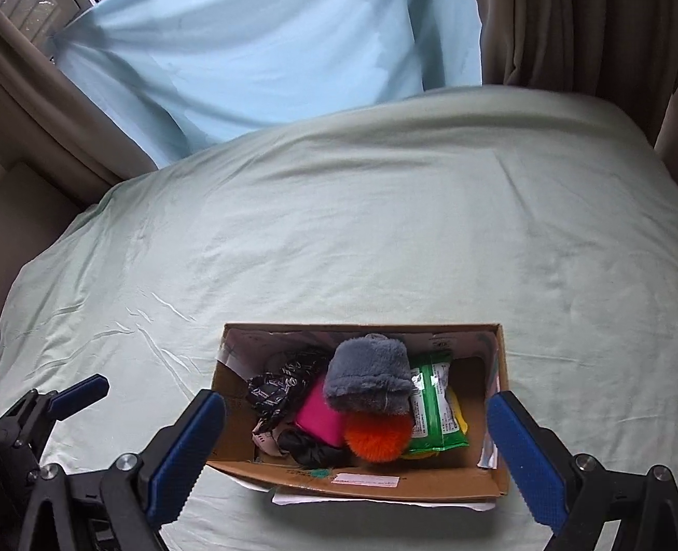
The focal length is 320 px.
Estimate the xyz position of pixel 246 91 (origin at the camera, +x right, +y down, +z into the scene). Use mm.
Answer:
(-283, -565, 828)

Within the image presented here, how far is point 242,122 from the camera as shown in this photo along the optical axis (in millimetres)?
936

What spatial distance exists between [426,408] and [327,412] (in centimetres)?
11.3

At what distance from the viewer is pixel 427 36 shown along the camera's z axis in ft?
2.142

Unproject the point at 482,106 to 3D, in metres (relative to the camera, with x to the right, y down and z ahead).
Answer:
(0.264, -0.328, 0.499)

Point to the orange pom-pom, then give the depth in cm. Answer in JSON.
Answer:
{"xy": [376, 435], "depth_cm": 27.6}

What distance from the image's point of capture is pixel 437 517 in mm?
265

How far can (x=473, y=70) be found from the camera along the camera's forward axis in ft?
2.321

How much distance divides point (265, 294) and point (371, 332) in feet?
0.740

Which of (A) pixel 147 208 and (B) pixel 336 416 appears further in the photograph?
(A) pixel 147 208

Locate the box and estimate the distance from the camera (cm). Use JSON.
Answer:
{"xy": [404, 484], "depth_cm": 24.7}

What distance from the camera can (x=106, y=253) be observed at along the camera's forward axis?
2.433 feet

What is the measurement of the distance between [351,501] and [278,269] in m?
0.353

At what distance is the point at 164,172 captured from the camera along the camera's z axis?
0.805 meters

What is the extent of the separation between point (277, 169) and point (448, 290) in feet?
1.341

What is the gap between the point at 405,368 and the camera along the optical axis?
11.32 inches

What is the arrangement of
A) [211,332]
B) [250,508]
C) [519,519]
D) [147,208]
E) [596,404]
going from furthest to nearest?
1. [147,208]
2. [211,332]
3. [250,508]
4. [596,404]
5. [519,519]

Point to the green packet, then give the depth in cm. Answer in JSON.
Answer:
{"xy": [435, 411], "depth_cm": 28.1}

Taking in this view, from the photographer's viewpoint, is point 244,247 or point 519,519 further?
point 244,247

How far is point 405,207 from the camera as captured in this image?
48.4 centimetres
